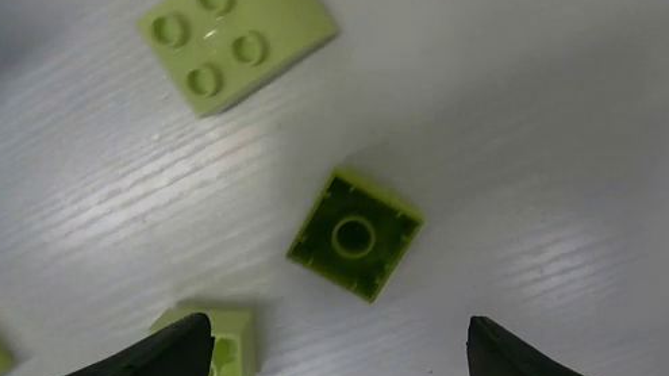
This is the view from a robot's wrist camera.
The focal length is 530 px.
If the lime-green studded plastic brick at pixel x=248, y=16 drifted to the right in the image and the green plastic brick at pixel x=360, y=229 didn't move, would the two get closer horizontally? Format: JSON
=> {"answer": "yes"}
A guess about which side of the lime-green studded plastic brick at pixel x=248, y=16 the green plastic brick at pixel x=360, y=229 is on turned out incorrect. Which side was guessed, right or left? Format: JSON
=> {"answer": "left"}
